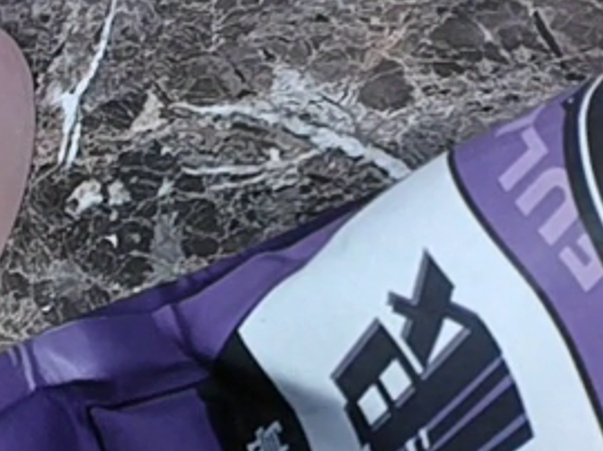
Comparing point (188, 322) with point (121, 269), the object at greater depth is point (121, 269).
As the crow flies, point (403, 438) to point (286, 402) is 20 mm.
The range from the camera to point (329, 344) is 102 mm.
